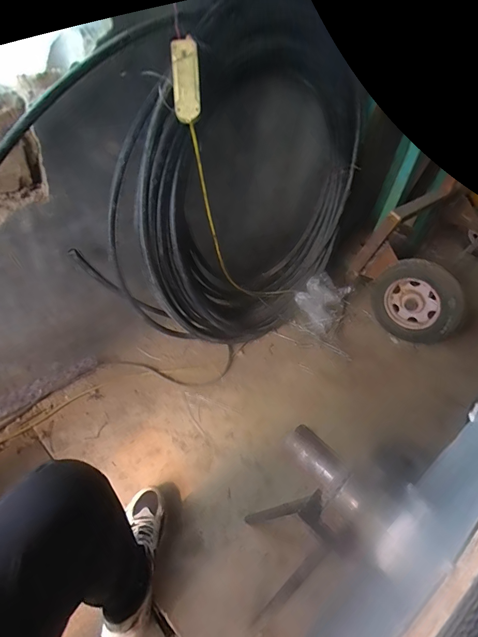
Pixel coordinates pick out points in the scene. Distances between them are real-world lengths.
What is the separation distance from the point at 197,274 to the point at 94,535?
2.452 feet

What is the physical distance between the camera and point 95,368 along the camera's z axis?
3.568 ft

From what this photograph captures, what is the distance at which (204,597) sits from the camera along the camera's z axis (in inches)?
28.83

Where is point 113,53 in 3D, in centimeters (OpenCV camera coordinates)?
(-25.8, -54.6, 73.9)

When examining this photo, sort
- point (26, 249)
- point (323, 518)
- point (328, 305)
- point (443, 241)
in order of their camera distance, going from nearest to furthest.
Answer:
point (323, 518)
point (26, 249)
point (328, 305)
point (443, 241)

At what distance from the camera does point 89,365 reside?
106.9 centimetres

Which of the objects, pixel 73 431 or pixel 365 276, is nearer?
pixel 73 431

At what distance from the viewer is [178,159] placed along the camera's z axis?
0.873 m

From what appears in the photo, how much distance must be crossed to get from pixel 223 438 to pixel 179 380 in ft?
0.773

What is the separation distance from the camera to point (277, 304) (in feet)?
4.560

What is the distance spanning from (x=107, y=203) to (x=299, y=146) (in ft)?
2.606

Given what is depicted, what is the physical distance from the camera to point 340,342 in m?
1.359

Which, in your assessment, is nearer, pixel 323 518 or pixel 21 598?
pixel 21 598

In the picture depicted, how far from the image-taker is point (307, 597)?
0.712m

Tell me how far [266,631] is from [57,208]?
99.4 cm

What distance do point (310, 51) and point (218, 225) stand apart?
0.582 metres

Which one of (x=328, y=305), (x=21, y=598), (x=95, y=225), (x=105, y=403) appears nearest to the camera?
(x=21, y=598)

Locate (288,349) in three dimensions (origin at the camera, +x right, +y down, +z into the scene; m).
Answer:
(0.180, 0.112, 1.307)

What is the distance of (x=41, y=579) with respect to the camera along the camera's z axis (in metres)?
0.401

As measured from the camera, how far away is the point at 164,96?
2.696ft

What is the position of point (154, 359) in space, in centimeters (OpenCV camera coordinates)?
(-27.2, 13.1, 115.5)

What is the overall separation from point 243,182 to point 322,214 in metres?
0.417

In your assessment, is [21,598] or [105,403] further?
[105,403]
